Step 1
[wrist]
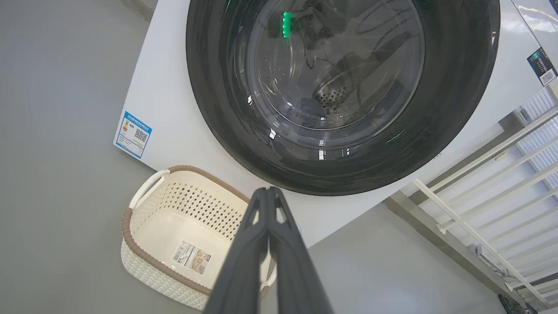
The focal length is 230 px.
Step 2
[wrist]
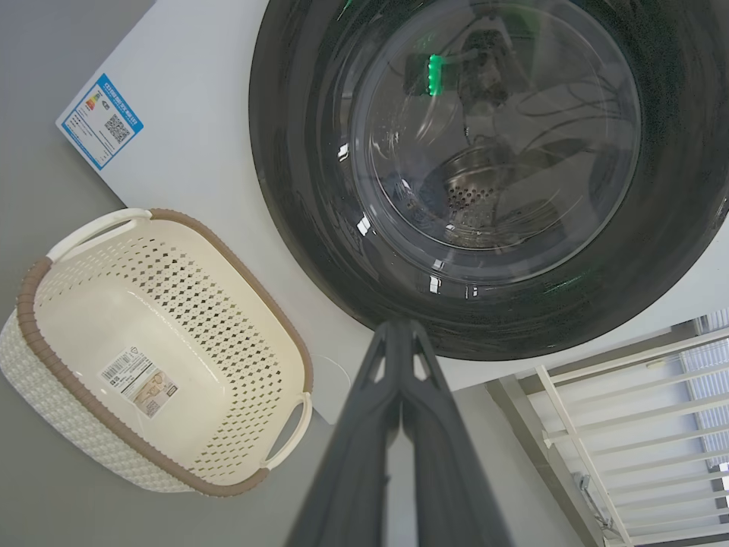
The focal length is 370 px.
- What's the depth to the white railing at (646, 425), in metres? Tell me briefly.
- That's 1.249 m.
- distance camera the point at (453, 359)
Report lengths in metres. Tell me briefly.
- Somewhere near 0.453 m.
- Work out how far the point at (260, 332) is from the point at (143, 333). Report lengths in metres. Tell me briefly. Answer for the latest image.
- Around 0.133 m, point to point.
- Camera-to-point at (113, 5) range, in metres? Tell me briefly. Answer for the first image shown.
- 0.840 m or so.
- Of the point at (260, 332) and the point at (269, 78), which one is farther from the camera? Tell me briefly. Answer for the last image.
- The point at (260, 332) is more distant.
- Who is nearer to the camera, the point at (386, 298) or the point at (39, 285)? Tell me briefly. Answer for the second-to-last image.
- The point at (39, 285) sits closer.
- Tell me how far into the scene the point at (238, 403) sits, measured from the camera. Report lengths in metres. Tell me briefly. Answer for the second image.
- It's roughly 0.512 m from the lens.
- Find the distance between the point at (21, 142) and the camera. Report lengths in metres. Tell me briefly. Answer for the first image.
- I'd estimate 0.401 m.
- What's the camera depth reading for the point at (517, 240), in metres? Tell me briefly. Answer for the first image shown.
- Around 1.273 m.
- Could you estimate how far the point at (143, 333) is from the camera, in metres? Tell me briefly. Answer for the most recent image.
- 0.478 m.
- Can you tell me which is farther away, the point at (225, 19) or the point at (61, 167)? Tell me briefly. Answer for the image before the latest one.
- It would be the point at (61, 167).
